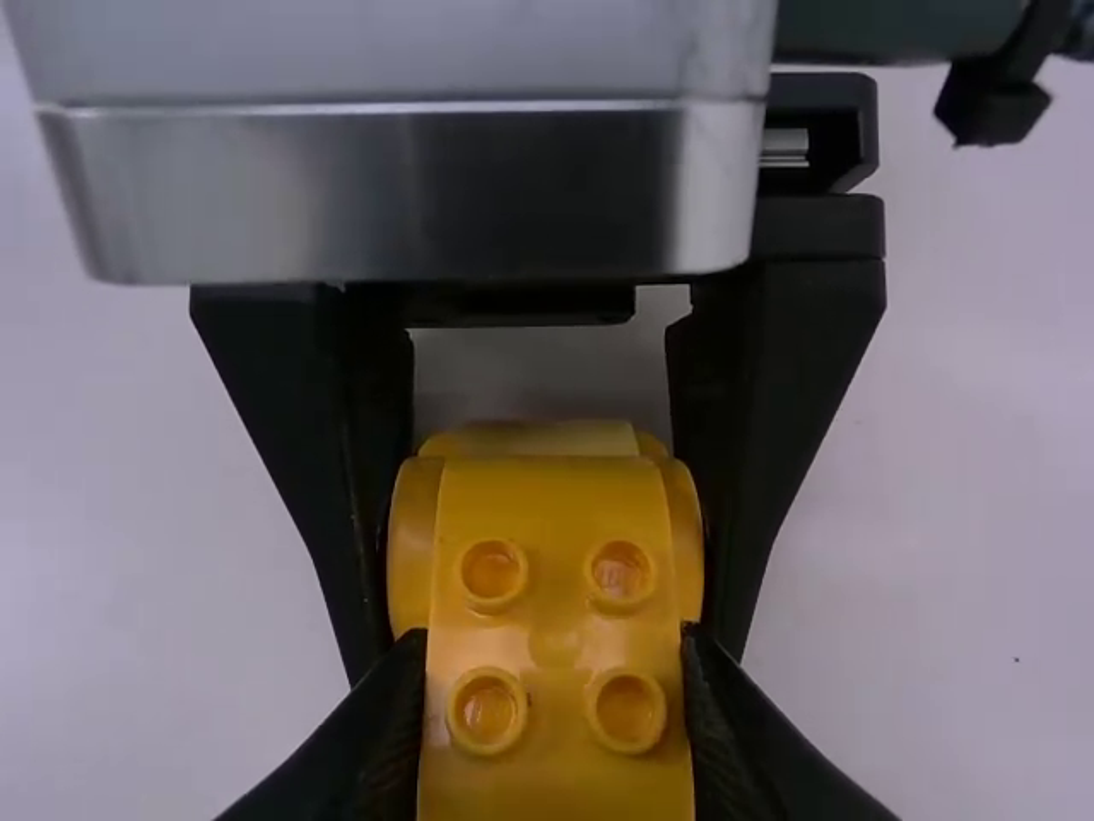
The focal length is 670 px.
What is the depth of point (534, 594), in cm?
8.6
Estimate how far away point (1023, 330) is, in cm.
17.4
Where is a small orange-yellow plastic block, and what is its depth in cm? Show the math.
Location: (549, 572)
Endpoints: (392, 621), (679, 621)
Size in the image = 679 - 392 = 287 px
Physical size: about 4.1 cm
Depth = focal length * physical size / size in the image = 670 * 4.1 / 287 = 9.6 cm
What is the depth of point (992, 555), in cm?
14.6
